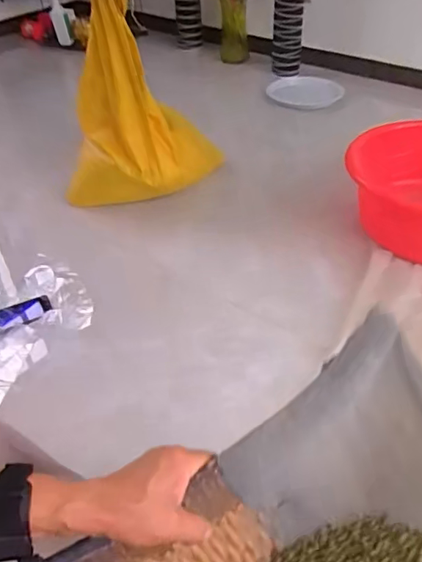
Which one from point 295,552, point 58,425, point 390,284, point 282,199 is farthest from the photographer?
point 282,199

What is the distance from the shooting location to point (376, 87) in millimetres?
1965

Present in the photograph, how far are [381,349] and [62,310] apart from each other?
86.0 cm

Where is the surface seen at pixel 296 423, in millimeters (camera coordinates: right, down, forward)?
(74, 124, 431)

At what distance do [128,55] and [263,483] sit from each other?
42.62 inches

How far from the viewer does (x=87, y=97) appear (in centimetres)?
136.1

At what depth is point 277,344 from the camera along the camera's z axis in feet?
3.572

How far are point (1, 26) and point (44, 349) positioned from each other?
2063mm

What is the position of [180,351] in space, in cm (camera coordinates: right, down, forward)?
(-6.4, 15.5, 109.7)

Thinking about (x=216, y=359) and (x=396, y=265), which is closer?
(x=216, y=359)

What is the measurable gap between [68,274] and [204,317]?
351mm

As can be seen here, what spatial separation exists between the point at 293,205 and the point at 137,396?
1078mm

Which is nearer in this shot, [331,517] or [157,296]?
[331,517]

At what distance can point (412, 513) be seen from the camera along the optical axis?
1.327 feet

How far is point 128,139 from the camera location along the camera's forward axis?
4.453 ft

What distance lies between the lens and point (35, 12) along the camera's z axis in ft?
8.036

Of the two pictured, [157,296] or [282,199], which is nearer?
[157,296]

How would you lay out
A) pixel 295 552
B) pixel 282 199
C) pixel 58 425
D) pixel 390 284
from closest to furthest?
1. pixel 295 552
2. pixel 58 425
3. pixel 390 284
4. pixel 282 199

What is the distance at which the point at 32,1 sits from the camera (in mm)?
2387

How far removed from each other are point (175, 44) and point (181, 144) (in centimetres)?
133.4

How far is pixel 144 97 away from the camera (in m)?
1.298

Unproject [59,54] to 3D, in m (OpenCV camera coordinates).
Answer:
(-0.708, -1.064, 2.483)

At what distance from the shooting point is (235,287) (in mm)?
1173
